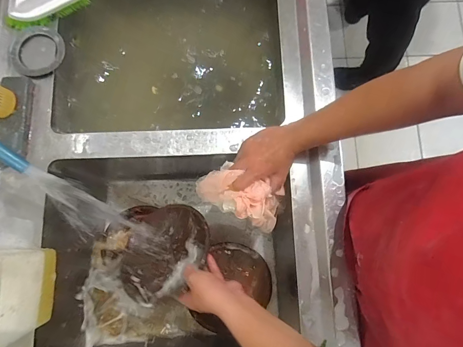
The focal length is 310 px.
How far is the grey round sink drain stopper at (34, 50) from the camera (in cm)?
61.4
